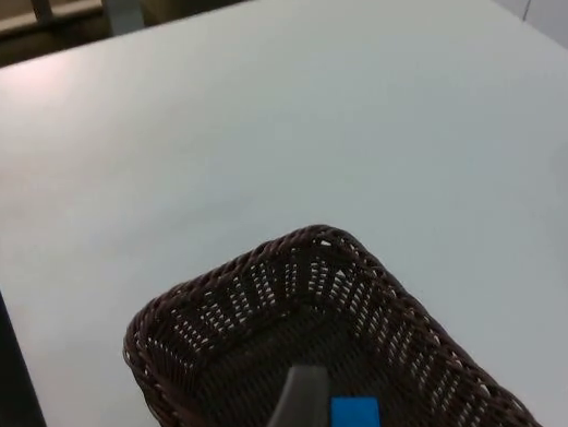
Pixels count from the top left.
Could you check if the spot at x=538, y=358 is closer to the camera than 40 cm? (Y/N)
N.
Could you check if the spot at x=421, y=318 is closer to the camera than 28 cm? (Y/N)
N.
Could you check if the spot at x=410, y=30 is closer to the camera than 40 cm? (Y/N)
N.
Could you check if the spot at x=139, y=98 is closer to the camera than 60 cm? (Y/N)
N.
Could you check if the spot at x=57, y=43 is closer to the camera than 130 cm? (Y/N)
N.
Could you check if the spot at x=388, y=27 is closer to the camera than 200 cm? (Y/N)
Y.
